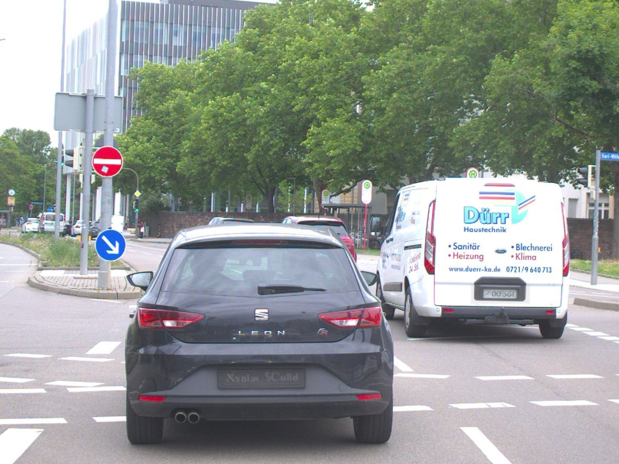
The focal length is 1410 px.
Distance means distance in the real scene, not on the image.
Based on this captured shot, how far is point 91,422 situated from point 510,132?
203 feet

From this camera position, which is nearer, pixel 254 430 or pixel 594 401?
pixel 254 430

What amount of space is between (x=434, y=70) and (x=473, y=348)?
60215mm

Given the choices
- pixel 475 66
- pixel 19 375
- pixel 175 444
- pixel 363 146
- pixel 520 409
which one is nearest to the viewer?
pixel 175 444

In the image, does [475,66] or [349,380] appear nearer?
[349,380]

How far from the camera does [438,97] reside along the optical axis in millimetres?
75167

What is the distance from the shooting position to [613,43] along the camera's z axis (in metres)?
48.7

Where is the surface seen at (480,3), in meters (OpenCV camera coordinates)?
(8.87, -11.80, 73.56)

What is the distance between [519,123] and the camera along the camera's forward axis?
7278 cm

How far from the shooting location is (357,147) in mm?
78702

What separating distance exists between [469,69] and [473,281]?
57452 mm

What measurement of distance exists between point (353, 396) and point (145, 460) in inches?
51.2

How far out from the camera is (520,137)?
71.1 m

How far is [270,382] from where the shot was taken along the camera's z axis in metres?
7.92

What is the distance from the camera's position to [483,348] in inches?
671

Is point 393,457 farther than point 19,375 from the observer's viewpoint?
No

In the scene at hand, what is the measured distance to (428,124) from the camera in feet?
251

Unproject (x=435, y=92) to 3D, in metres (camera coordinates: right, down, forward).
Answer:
(6.67, -7.37, 75.15)

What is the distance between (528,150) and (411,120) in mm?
7808

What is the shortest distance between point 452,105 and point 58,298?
166 ft

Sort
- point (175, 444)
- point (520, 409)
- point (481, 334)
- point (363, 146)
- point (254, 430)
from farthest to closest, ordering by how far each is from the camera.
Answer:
point (363, 146)
point (481, 334)
point (520, 409)
point (175, 444)
point (254, 430)

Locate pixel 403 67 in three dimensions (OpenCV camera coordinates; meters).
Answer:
(5.07, -8.86, 76.40)

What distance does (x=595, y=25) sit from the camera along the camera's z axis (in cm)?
5034
